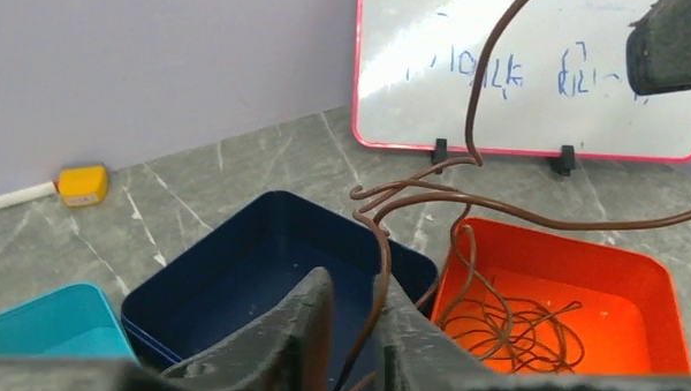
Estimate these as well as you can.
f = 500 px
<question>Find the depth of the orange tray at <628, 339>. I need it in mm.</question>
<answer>Around 409 mm.</answer>
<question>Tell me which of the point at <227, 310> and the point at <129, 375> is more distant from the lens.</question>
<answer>The point at <227, 310> is further.</answer>
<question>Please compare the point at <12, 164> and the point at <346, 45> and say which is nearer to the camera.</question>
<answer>Going with the point at <12, 164>.</answer>
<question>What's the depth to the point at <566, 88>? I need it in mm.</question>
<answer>Close to 580 mm.</answer>
